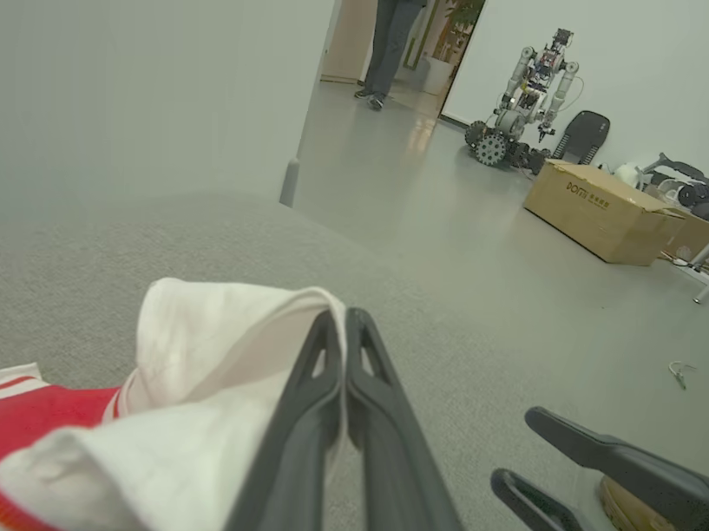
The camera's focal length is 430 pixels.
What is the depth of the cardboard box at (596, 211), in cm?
221.9
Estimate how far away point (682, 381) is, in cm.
142.3
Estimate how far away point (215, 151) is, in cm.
88.0
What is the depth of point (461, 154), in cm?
309.2
